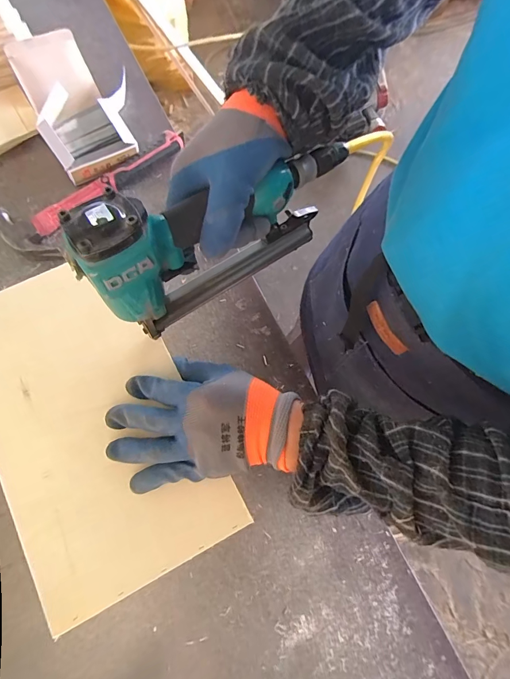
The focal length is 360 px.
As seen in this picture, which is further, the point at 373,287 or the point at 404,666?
the point at 404,666

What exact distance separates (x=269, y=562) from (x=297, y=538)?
0.045 metres

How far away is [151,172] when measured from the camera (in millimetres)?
612

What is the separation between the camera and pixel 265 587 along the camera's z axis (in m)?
0.428

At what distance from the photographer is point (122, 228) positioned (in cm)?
24.6

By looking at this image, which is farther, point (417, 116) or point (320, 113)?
point (417, 116)

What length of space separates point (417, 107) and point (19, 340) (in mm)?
2102

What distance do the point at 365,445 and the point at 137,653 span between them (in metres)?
0.372

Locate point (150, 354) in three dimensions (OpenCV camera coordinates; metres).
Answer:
(-0.117, 0.017, 0.389)

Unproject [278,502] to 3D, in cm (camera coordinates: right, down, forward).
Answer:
(2.8, 21.3, 46.5)

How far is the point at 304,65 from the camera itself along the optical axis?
0.276 meters

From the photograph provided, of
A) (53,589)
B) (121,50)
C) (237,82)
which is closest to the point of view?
(237,82)

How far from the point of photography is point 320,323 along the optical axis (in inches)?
23.10

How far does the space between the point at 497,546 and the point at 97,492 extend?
0.328 meters

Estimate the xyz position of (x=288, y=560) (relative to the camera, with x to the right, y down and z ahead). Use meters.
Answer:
(0.040, 0.276, 0.442)

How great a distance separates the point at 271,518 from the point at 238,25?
2.307 metres

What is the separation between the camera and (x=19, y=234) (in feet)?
1.761

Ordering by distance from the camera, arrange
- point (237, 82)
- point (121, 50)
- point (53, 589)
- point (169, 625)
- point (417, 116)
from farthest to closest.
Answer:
point (417, 116) > point (121, 50) > point (169, 625) > point (53, 589) > point (237, 82)

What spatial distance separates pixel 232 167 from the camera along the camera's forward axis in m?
0.272

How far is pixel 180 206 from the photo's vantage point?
29.6 cm

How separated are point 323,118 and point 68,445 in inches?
14.91

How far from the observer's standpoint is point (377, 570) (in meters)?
0.453

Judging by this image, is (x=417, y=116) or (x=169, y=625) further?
(x=417, y=116)
